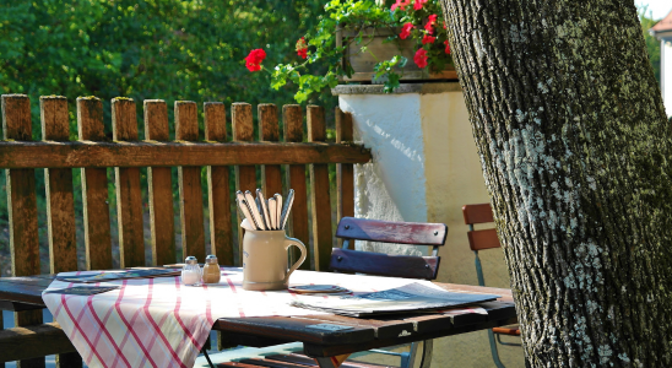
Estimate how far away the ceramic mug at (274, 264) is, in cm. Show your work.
Opposite edges: (242, 257), (306, 257)
True span ≈ 17.8 cm
Span in pixels = 306 - 242 = 64 px
Focal length ≈ 1560 px
Distance = focal length × true span / span in pixels = 1560 × 17.8 / 64 = 433.9 cm
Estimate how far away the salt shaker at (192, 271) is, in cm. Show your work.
Opposite edges: (191, 256), (191, 285)
True span ≈ 8.9 cm
Span in pixels = 285 - 256 = 29 px
Distance = focal length × true span / span in pixels = 1560 × 8.9 / 29 = 478.8 cm
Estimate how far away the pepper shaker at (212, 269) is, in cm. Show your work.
Opposite edges: (210, 254), (212, 283)
True span ≈ 8.8 cm
Span in pixels = √((212 - 210)² + (283 - 254)²) = 29 px
Distance = focal length × true span / span in pixels = 1560 × 8.8 / 29 = 473.4 cm
